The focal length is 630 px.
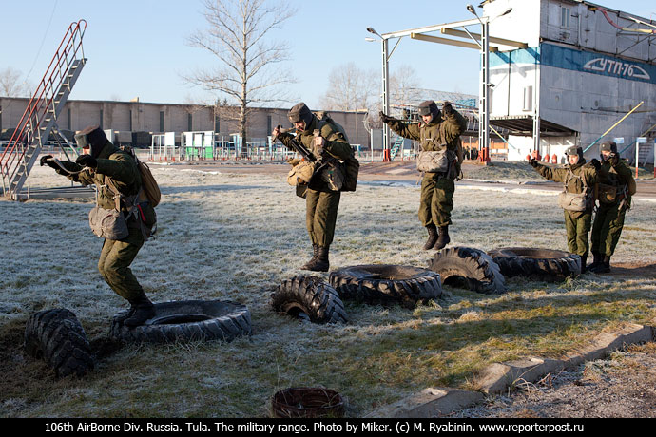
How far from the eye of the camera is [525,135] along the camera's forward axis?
116ft

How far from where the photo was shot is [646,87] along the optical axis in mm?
36375

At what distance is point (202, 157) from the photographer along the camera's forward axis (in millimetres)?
41625

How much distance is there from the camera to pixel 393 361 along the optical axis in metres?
4.56

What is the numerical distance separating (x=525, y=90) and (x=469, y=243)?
23.6 meters

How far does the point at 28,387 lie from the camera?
14.2 feet

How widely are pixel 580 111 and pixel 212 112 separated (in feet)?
144

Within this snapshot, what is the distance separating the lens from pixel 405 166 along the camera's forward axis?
30.5 m

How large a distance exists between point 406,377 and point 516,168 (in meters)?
25.8

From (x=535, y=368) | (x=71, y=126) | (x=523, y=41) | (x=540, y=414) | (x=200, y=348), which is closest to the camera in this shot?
(x=540, y=414)

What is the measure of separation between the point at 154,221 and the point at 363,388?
8.11 feet

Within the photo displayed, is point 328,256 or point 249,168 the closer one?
point 328,256

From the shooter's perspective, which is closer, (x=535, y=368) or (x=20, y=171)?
(x=535, y=368)

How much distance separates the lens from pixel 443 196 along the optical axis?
27.0 ft

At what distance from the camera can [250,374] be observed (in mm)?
4352

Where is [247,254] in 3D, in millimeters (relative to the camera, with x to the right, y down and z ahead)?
(-1189, 528, 9266)

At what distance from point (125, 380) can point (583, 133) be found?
108ft

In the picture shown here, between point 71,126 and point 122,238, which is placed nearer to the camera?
point 122,238

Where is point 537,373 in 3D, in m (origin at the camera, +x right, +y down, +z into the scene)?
(1.41, 1.04, 4.20)

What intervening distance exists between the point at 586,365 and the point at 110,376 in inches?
133

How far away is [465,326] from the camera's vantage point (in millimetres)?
5629

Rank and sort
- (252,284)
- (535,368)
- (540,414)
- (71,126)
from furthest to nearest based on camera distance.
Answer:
(71,126)
(252,284)
(535,368)
(540,414)

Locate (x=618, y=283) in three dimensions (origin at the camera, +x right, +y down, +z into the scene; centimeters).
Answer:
(349, 78, 752)
